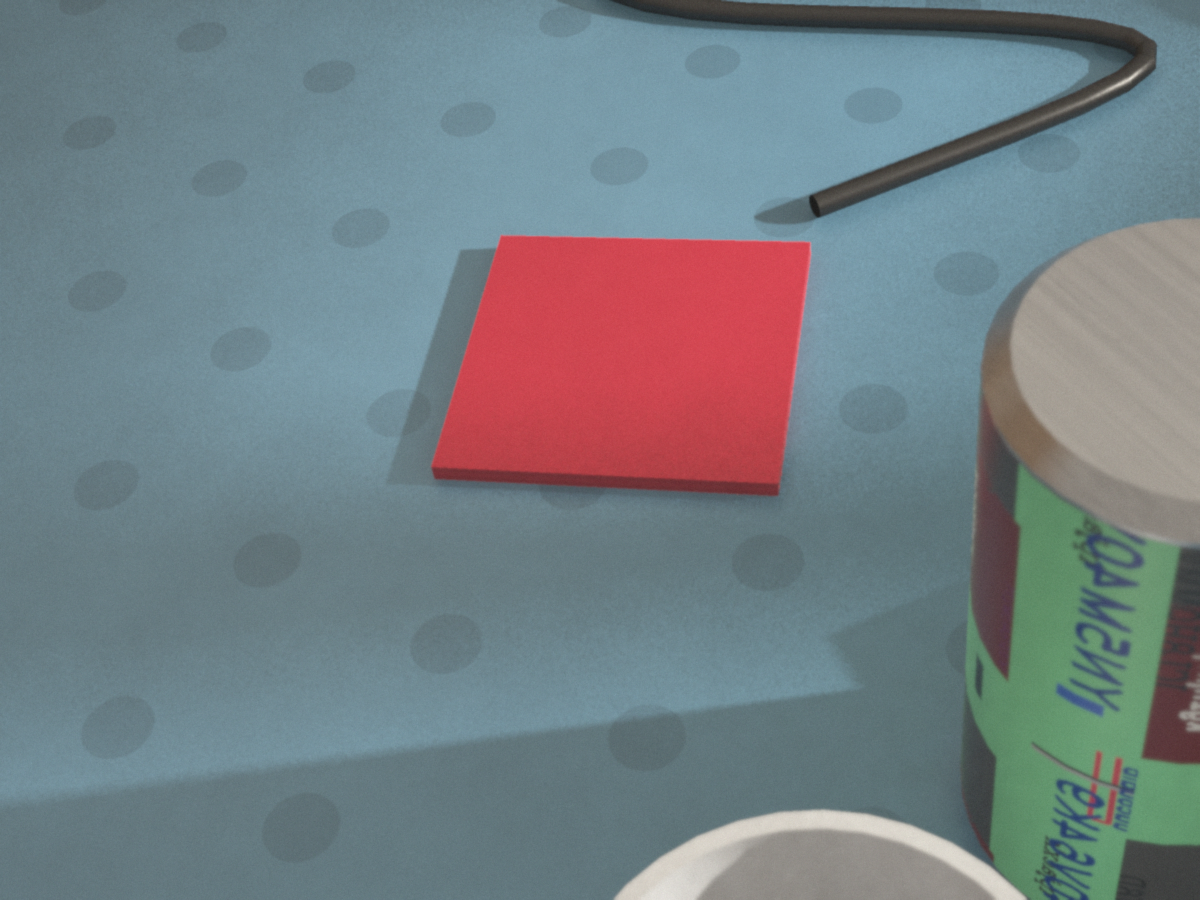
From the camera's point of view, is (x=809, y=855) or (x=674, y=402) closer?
(x=809, y=855)

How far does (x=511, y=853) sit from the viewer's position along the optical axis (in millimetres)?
359

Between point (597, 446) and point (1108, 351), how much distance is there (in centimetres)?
17.7

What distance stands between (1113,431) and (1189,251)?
4.0 cm

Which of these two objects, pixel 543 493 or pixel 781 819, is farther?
pixel 543 493

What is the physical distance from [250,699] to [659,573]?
93 mm

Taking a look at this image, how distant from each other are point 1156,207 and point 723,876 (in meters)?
0.262

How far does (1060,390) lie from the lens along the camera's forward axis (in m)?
0.259

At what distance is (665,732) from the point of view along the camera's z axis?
0.373m

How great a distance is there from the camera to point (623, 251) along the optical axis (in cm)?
46.8

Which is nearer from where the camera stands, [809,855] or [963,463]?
[809,855]

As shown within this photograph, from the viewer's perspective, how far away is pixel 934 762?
36.1 cm

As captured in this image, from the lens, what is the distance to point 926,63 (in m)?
0.512

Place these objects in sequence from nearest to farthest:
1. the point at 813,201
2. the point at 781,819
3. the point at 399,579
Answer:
the point at 781,819
the point at 399,579
the point at 813,201

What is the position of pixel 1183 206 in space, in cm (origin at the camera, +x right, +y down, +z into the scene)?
(14.8, -6.2, 46.0)

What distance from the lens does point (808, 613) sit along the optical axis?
0.389 metres

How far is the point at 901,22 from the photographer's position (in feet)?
1.705

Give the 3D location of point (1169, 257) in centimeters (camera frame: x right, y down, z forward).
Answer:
(8.6, -2.9, 27.5)

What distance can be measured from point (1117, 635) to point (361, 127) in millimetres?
321

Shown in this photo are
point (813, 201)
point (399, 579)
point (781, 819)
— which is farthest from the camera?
point (813, 201)

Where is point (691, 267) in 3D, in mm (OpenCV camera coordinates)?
(23, -46, 460)

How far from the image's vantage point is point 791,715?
37.2cm

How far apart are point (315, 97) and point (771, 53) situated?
0.443 feet
